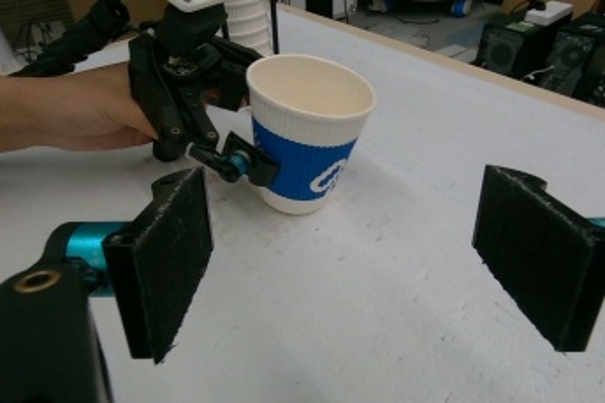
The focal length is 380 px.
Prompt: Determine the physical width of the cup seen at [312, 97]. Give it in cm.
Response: 7.1 centimetres

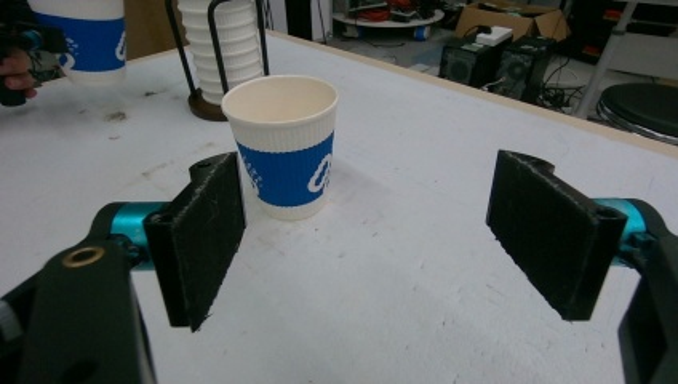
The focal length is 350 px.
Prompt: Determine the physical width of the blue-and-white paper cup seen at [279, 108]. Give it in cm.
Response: 6.3 centimetres

